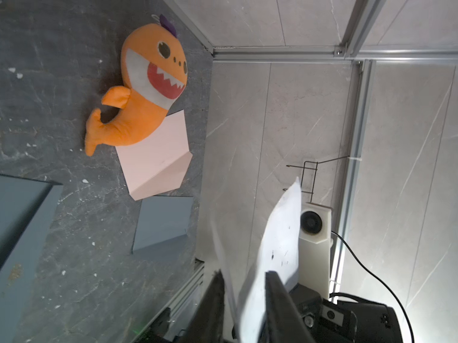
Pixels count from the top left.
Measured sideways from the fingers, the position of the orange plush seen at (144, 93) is 17 cm to the left.
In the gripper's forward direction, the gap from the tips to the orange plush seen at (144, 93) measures 29 cm.
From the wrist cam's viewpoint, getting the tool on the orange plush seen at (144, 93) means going up.
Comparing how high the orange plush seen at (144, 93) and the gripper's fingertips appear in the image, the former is higher.
